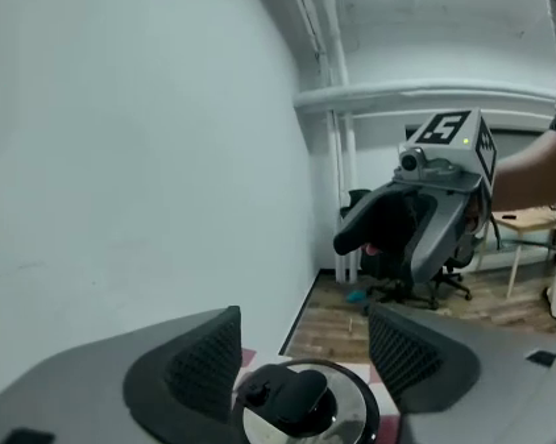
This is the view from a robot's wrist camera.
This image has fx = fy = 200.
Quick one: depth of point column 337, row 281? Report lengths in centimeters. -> 218.6 centimeters
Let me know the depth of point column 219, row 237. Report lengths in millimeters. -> 783 millimeters
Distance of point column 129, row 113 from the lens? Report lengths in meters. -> 0.430 meters
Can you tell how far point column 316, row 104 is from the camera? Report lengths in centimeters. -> 170.2 centimeters
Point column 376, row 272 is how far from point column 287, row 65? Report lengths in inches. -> 78.7 inches
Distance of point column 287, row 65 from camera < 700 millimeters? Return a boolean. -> false
